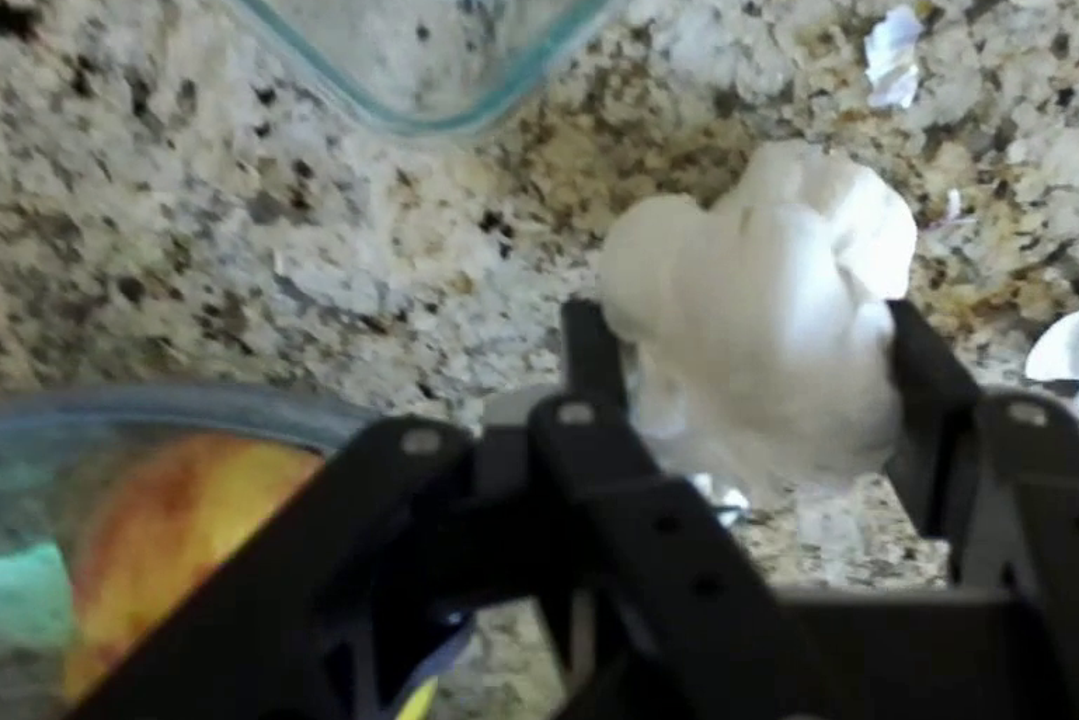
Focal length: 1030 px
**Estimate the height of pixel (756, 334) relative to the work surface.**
It's 16.4 centimeters up.

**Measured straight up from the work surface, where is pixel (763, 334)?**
Its height is 16.4 centimeters.

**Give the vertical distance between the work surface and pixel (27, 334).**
Its height is 0.0 centimeters.

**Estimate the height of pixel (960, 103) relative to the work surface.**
Its height is 0.0 centimeters.

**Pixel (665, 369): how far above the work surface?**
It's 16.1 centimeters up.

